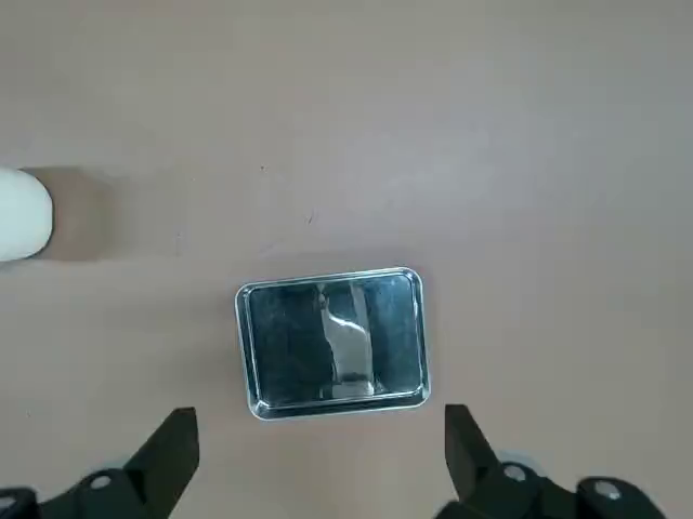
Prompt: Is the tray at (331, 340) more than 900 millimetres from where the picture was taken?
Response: no

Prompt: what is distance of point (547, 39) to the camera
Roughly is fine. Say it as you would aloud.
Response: five hundred seventy-three millimetres

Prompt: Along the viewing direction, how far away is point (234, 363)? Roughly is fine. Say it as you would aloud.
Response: six hundred nineteen millimetres

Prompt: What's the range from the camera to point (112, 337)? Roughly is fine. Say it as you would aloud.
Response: six hundred eighteen millimetres

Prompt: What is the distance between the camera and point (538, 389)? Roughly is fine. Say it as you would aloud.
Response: six hundred sixteen millimetres

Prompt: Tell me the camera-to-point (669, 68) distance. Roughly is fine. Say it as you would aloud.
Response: five hundred seventy-four millimetres

